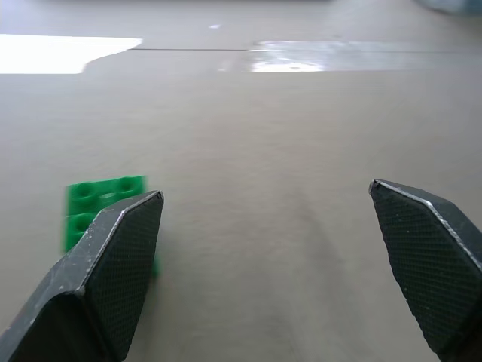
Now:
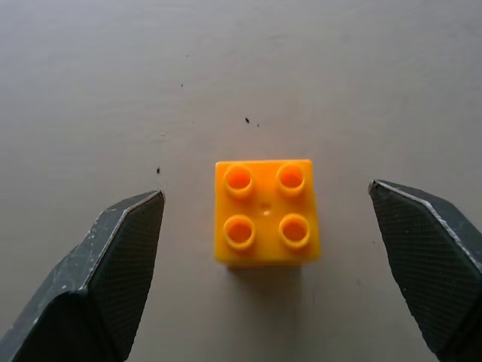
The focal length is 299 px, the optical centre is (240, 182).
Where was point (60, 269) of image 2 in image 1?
on the gripper
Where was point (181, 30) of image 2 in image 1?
out of view
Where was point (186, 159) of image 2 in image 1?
out of view
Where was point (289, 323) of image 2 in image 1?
out of view
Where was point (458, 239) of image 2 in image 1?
on the gripper
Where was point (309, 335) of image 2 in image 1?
out of view
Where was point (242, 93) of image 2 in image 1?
out of view
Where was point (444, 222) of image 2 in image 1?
on the gripper
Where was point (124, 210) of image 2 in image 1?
on the gripper
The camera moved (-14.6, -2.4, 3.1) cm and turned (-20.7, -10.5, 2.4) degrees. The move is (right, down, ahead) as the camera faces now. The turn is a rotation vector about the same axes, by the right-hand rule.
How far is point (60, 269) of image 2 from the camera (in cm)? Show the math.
Match in image 1: it moves with the camera, so can't triangulate
Depth by eye ≈ 6.0 cm
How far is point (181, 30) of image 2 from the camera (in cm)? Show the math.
Match in image 1: out of view, so can't triangulate
Depth by eye ≈ 16.4 cm
